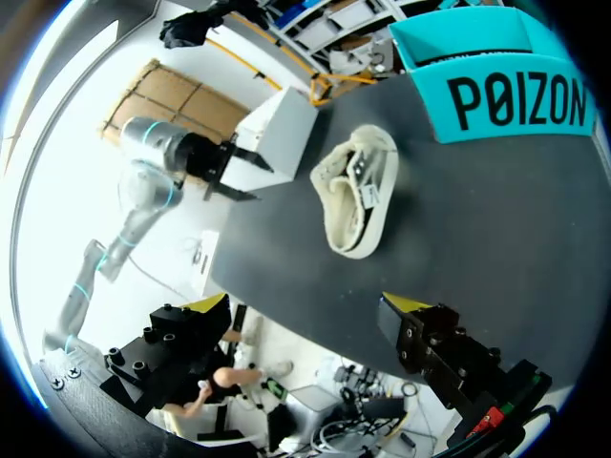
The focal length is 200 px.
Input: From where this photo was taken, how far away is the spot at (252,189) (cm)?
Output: 72.6 cm
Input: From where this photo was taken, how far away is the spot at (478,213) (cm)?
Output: 20.5 cm
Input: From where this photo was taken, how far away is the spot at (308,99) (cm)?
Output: 207.5 cm
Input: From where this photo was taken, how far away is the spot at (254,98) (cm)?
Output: 171.3 cm
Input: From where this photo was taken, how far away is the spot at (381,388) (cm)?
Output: 66.1 cm
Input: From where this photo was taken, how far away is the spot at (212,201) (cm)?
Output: 153.5 cm
